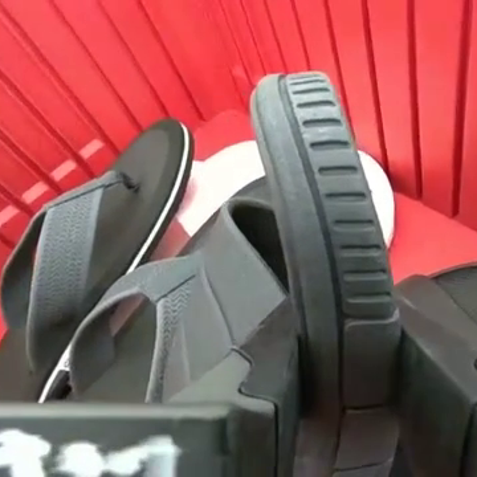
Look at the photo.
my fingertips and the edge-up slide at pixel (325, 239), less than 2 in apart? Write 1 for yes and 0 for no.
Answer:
1
